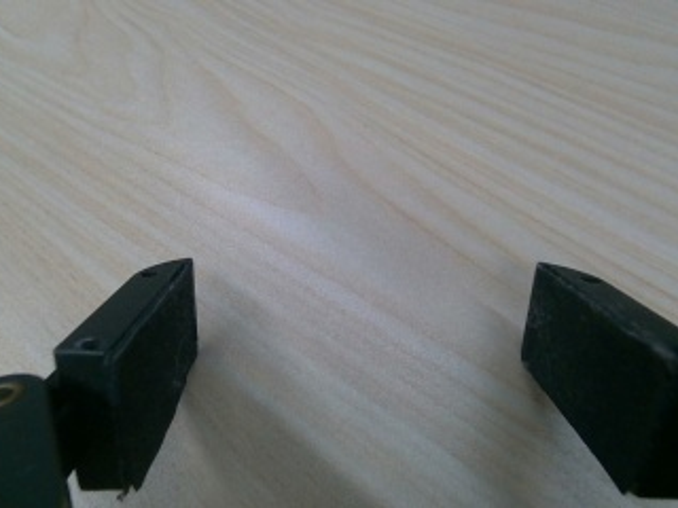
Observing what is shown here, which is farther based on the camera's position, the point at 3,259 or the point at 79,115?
the point at 79,115

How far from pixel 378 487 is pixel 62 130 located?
13.2 centimetres

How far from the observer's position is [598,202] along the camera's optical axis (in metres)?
0.131

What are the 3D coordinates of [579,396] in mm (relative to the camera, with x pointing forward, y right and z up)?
(77, 39, -23)

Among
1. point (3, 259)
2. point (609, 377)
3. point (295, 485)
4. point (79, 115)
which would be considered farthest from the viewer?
point (79, 115)

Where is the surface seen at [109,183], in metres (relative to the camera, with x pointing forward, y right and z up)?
(0.126, -0.065, 0.020)

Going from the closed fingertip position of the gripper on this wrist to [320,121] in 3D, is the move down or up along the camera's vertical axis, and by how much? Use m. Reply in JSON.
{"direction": "up", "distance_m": 0.047}

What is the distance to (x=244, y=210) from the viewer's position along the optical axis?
0.123 metres

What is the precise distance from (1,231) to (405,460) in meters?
0.116

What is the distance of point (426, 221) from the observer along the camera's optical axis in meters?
0.125

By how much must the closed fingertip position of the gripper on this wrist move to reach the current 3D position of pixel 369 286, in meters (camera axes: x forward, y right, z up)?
(0.001, 0.005, -0.002)

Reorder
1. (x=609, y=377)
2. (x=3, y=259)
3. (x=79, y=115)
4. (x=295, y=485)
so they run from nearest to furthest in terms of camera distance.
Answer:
(x=609, y=377) < (x=295, y=485) < (x=3, y=259) < (x=79, y=115)

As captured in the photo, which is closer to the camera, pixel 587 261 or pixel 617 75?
pixel 587 261

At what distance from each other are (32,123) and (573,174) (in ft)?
0.531

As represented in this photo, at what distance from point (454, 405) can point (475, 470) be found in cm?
1.3

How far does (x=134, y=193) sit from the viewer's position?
0.125 m

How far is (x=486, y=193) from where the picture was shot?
0.130 m

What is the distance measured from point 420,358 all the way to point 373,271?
2.4 centimetres

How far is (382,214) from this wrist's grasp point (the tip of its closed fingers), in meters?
0.023

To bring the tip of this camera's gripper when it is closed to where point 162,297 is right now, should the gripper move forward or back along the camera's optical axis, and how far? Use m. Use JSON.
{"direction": "back", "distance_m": 0.040}

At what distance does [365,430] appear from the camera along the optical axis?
98mm

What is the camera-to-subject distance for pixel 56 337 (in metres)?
0.104

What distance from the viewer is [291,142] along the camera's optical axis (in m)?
0.136

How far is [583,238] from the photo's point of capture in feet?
0.408

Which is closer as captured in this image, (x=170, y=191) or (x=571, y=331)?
(x=571, y=331)

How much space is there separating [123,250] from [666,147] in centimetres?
15.8

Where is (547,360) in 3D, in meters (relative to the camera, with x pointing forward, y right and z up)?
(0.084, 0.037, -0.019)
